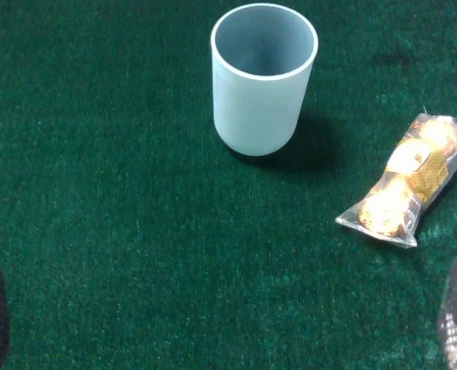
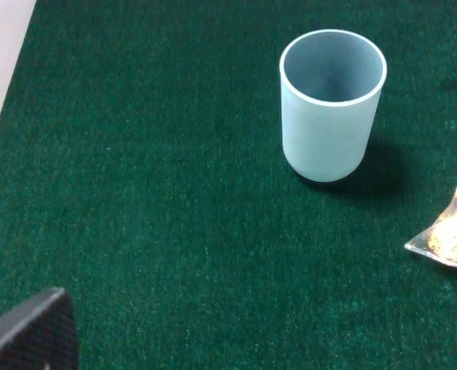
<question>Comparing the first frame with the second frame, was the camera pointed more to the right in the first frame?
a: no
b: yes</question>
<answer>b</answer>
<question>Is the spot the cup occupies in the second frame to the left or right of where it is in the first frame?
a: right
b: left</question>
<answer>a</answer>
